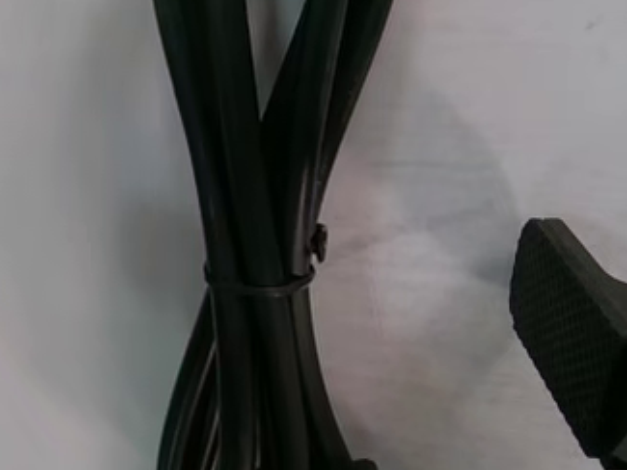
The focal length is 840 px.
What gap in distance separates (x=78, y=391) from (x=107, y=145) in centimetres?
6.5

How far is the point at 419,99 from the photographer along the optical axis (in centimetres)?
16.9

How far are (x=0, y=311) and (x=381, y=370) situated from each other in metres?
0.095

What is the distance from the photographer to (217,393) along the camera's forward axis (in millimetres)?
174

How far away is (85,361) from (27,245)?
3.2cm

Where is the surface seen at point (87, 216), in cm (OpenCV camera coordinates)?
(-5.3, -0.4, 19.2)

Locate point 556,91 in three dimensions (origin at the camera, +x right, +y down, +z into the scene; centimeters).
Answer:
(4.5, -2.7, 16.4)

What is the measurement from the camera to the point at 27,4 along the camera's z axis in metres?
0.179

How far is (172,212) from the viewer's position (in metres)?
0.187

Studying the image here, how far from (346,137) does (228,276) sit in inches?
1.67

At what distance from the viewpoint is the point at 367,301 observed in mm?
184

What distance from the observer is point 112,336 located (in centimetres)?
20.0

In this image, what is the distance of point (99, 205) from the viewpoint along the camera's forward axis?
7.51 inches

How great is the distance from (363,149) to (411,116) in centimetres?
1.2

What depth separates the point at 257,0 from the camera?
6.49 inches

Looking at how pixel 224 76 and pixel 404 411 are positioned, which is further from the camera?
pixel 404 411

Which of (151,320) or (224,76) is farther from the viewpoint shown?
(151,320)

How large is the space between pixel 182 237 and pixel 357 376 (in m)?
0.050

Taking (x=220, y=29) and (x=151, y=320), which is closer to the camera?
(x=220, y=29)

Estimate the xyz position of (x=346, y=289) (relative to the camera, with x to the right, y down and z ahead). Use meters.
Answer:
(0.006, 0.012, 0.184)

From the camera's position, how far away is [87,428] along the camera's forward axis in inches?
8.28
